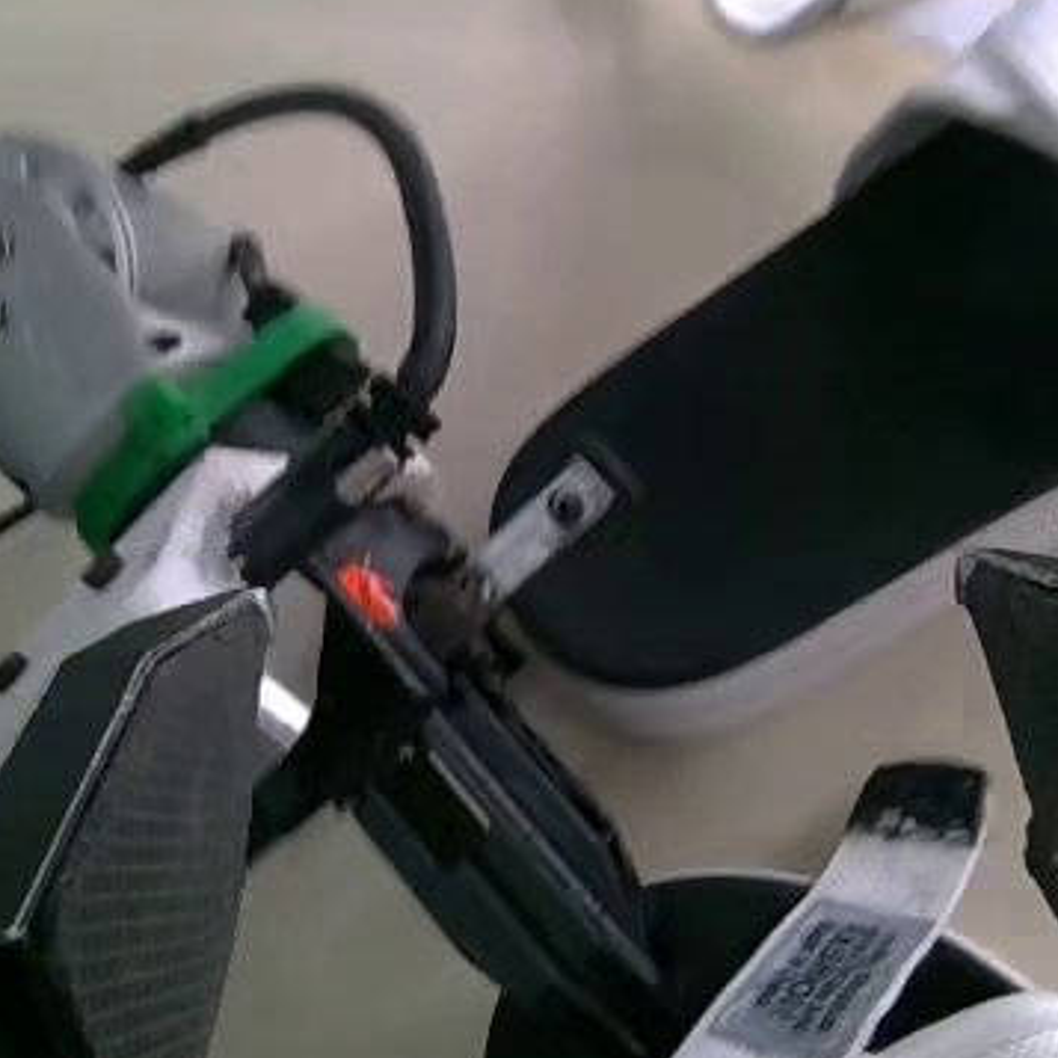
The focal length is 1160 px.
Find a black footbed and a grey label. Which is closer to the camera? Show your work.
Black footbed: at (896, 377), depth ~ 23.5 cm
Grey label: at (810, 997), depth ~ 15.9 cm
Depths: 15.9 < 23.5
Answer: grey label
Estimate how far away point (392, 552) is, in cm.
18.6
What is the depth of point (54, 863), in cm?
6.4
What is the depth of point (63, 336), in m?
0.210
